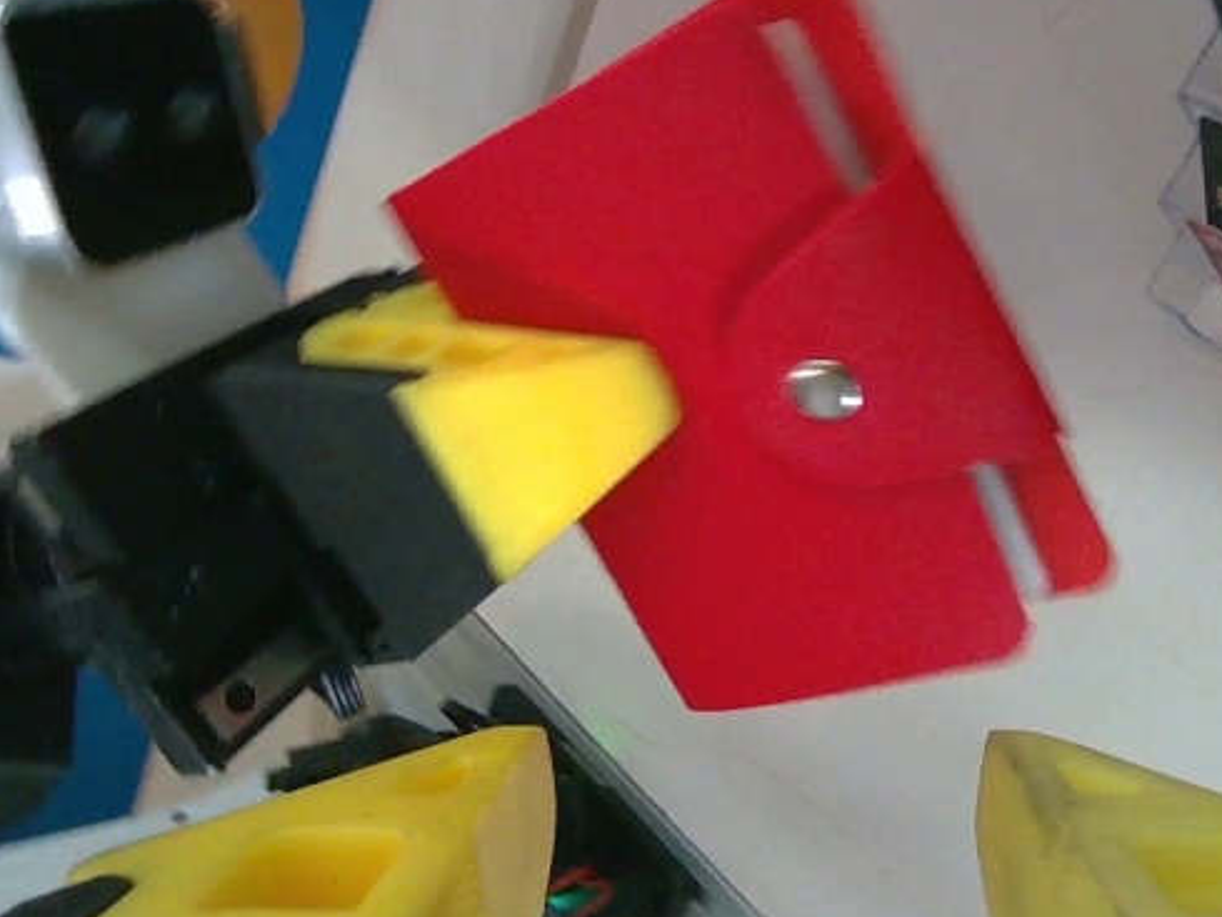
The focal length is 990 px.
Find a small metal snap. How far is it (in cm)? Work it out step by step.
Pixel: (818, 393)
Edge pixels: (788, 391), (863, 391)
Size in the image = 863 - 788 = 75 px
Physical size ≈ 1.1 cm
Depth = focal length * physical size / size in the image = 990 * 1.1 / 75 = 14.5 cm
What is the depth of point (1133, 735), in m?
0.32
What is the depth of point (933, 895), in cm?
35.9
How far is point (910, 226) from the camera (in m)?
0.14
